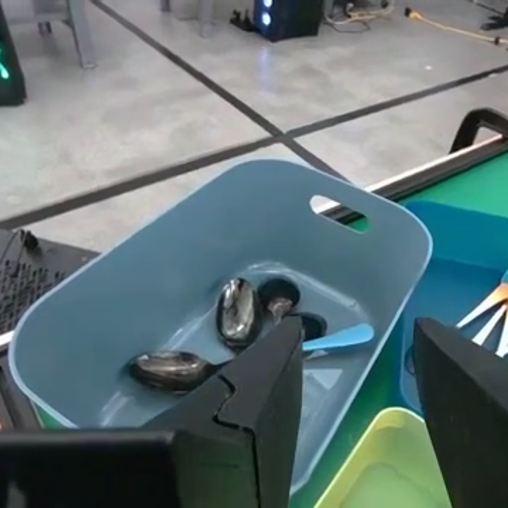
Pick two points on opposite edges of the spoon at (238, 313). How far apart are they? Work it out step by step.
Actual size: about 3.9 cm
Opposite edges: (216, 313), (261, 313)
Apparent size = 261 - 216 = 45 px
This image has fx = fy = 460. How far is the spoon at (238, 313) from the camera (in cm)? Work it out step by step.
Distance = focal length * actual size / apparent size = 460 * 3.9 / 45 = 39.9 cm
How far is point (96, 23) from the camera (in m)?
2.859
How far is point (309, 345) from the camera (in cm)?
38.5
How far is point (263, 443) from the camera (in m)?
0.064
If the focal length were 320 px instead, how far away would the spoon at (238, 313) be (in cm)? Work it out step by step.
Distance = focal length * actual size / apparent size = 320 * 3.9 / 45 = 27.7 cm
